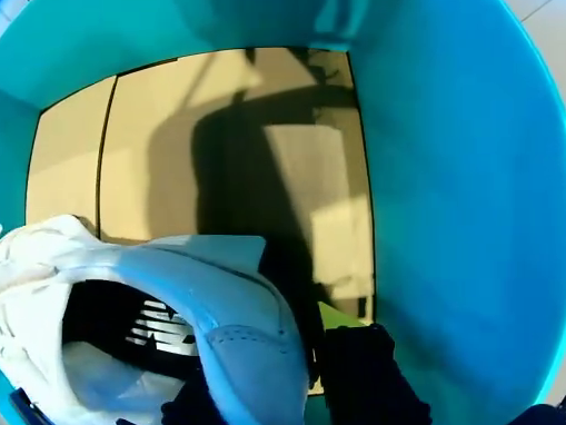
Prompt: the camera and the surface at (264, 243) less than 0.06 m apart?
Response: no

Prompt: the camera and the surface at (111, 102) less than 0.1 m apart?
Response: no

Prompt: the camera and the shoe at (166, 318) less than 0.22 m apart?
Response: yes

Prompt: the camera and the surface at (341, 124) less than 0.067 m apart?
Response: no

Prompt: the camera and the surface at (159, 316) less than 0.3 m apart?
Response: yes

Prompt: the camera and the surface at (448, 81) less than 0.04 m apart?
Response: no

